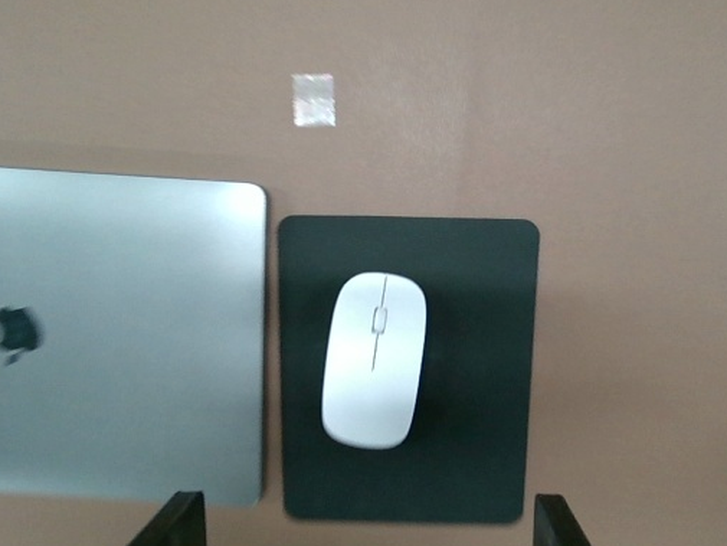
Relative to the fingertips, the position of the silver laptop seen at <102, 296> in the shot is higher.
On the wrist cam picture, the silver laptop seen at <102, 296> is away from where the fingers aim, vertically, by 46 mm up.
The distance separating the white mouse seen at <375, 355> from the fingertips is 189 mm.
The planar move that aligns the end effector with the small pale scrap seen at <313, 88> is 46 mm to the left and 171 mm up.
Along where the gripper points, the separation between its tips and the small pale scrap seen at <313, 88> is 185 mm.
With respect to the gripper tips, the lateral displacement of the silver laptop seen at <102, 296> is 179 mm to the left.
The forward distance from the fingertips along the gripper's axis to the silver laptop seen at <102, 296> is 185 mm.
